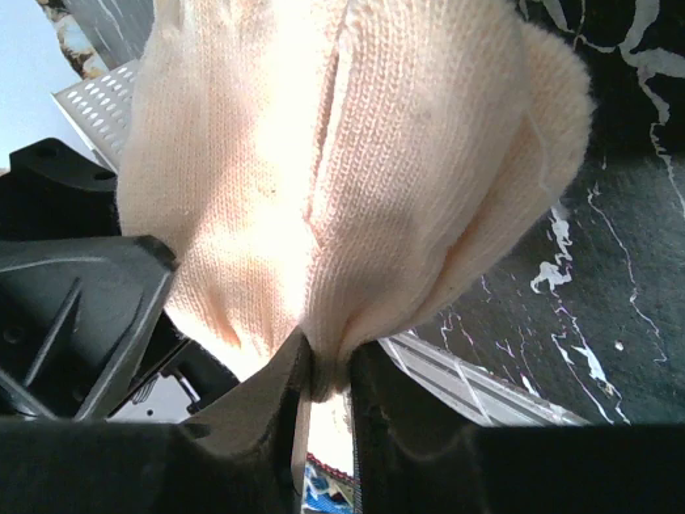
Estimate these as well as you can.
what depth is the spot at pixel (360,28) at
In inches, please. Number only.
3.6
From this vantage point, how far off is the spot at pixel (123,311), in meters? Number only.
0.143
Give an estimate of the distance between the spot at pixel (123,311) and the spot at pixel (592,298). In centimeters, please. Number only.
13.9
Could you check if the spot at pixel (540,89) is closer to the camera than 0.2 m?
yes
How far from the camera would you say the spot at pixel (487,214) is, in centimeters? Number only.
10.5
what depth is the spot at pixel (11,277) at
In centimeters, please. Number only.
16.2
